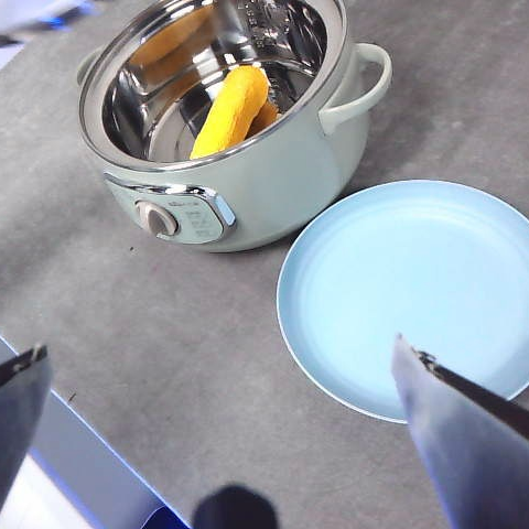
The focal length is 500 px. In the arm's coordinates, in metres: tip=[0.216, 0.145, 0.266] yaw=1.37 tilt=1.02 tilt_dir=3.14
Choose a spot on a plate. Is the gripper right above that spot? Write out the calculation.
Plate: at (422, 291)
Where the gripper would land: (335, 515)
Gap right in the image ≈ 0.086 m
Gap up in the image ≈ 0.149 m
Image right, in the arm's axes = (cos(yaw), sin(yaw)) = (cos(1.37), sin(1.37)) = (0.199, 0.980)
Image up, in the arm's axes = (-sin(yaw), cos(yaw)) = (-0.980, 0.199)
Move = gap right × image right + gap up × image up = 0.086 × (0.199, 0.980) + 0.149 × (-0.980, 0.199) = (-0.129, 0.114) m
New position = tip + move = (0.216, 0.145) + (-0.129, 0.114) = (0.087, 0.259) m
Length of the move = √((-0.129)² + 0.114²) = 0.172 m
Lined up (within 0.02 m)? 0.172 ≥ 0.02, so no
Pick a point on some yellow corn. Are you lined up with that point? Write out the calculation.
Yellow corn: at (235, 105)
Where the gripper would land: (335, 515)
Gap right in the image ≈ -0.041 m
Gap up in the image ≈ 0.319 m
Image right, in the arm's axes = (cos(yaw), sin(yaw)) = (cos(1.37), sin(1.37)) = (0.199, 0.980)
Image up, in the arm's axes = (-sin(yaw), cos(yaw)) = (-0.980, 0.199)
Move = gap right × image right + gap up × image up = -0.041 × (0.199, 0.980) + 0.319 × (-0.980, 0.199) = (-0.321, 0.023) m
New position = tip + move = (0.216, 0.145) + (-0.321, 0.023) = (-0.105, 0.168) m
Length of the move = √((-0.321)² + 0.023²) = 0.322 m
Lined up (within 0.02 m)? 0.322 ≥ 0.02, so no
